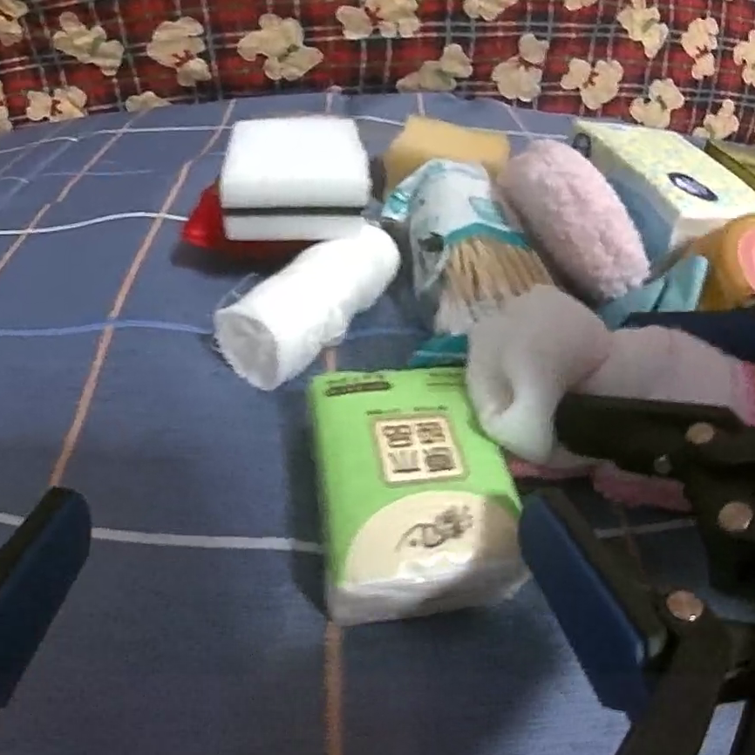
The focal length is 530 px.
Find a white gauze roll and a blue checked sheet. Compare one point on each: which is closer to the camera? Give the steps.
White gauze roll: at (272, 335), depth ≈ 16.4 cm
Blue checked sheet: at (15, 339), depth ≈ 20.6 cm
Depths: 16.4 < 20.6
Closer to the camera: white gauze roll
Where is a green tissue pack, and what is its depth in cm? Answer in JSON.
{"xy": [417, 493], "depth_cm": 11.8}
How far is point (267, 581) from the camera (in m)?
0.13
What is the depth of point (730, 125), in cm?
46.1
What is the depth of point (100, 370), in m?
0.19
